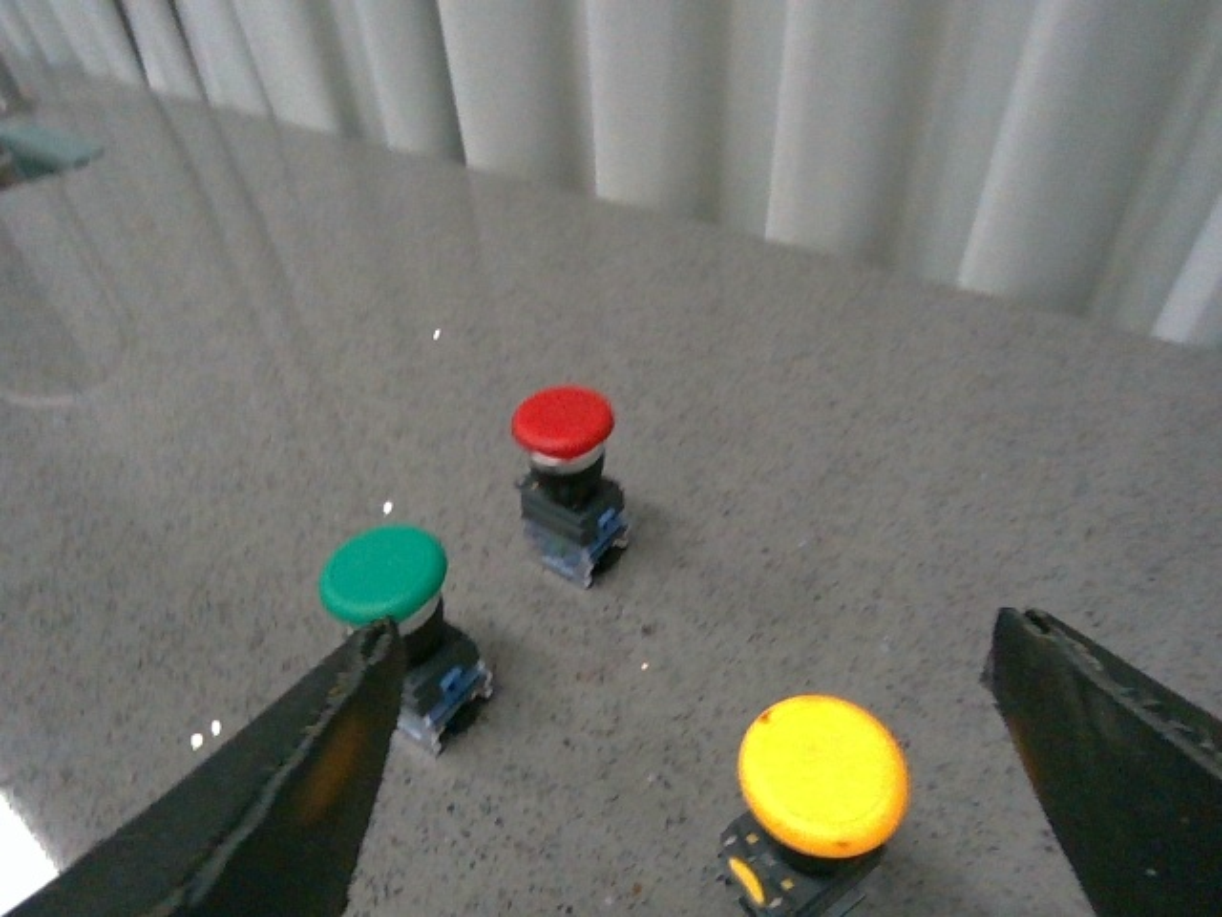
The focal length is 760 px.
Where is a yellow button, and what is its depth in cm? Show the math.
Location: (821, 765)
Edges: (739, 776), (907, 776)
Size in the image = 907 - 739 = 168 px
Real size ≈ 3.9 cm
Depth = focal length · real size / size in the image = 760 · 3.9 / 168 = 17.6 cm
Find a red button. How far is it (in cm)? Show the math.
Location: (562, 421)
Edges: (512, 423), (613, 423)
Size in the image = 613 - 512 = 101 px
Real size ≈ 3.7 cm
Depth = focal length · real size / size in the image = 760 · 3.7 / 101 = 27.8 cm
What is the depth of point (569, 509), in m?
0.298
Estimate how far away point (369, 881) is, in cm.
23.2
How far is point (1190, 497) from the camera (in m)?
0.344
